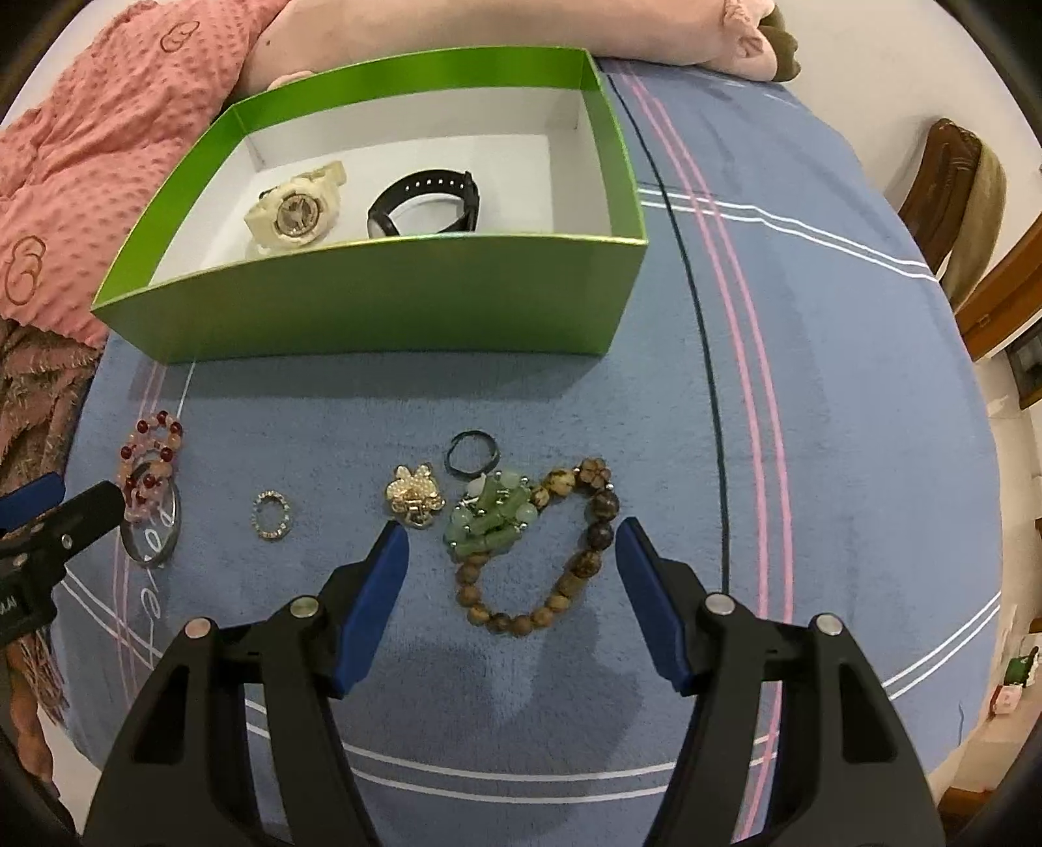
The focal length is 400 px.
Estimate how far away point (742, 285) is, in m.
0.194
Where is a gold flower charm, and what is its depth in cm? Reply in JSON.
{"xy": [414, 495], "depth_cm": 14.5}
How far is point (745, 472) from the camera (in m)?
0.159
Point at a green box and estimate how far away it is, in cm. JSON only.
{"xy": [548, 283], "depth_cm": 13.1}
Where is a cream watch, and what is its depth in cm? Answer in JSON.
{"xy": [294, 213], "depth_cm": 18.4}
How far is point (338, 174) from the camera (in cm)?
21.3
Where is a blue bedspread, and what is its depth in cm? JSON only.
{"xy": [837, 483], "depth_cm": 15.5}
